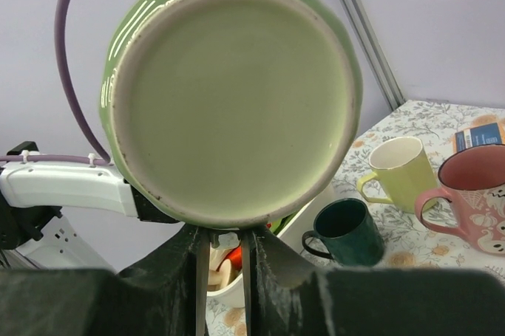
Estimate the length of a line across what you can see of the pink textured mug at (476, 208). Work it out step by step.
Real span ≈ 13.2 cm
Endpoints: (476, 146), (476, 248)
Apparent span = 248 - 146 = 102 px
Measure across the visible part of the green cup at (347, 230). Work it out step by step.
Real span ≈ 10.8 cm
Endpoints: (315, 220), (383, 243)
Apparent span = sqrt((383 - 315)^2 + (243 - 220)^2) = 72 px
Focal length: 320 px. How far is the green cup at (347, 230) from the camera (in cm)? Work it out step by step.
Depth = focal length * real span / apparent span = 320 * 10.8 / 72 = 48.0 cm
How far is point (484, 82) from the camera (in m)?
0.612
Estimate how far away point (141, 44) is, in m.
0.093
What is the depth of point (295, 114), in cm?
10.6
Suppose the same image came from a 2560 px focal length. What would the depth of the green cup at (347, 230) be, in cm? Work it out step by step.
Depth = focal length * real span / apparent span = 2560 * 10.8 / 72 = 384.0 cm
